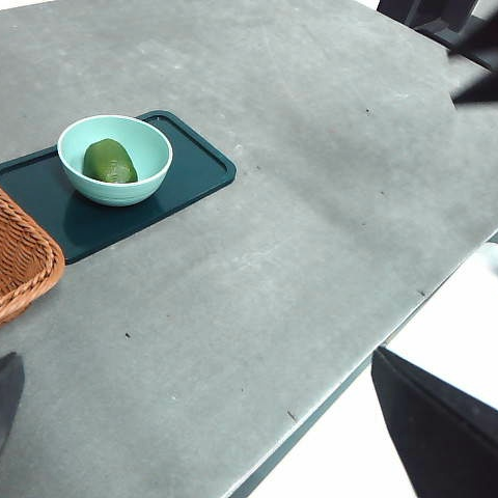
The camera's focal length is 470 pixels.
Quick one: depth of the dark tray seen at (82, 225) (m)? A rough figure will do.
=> 0.50
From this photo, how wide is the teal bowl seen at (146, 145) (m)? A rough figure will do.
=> 0.12
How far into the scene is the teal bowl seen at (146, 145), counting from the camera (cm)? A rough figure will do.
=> 55
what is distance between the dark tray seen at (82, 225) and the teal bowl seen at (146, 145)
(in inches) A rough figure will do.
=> 5
